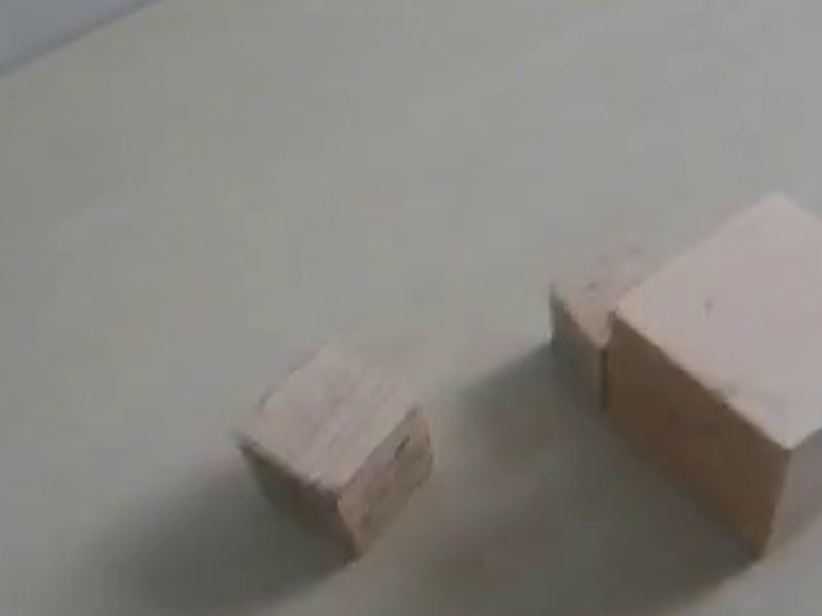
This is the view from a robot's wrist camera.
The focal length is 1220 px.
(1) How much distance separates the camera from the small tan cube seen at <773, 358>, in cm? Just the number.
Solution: 39.9
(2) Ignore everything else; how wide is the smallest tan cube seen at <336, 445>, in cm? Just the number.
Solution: 6.4
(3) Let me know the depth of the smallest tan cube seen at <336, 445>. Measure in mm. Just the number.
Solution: 433
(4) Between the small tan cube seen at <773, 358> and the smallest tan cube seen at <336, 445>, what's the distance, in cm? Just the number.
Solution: 15.2
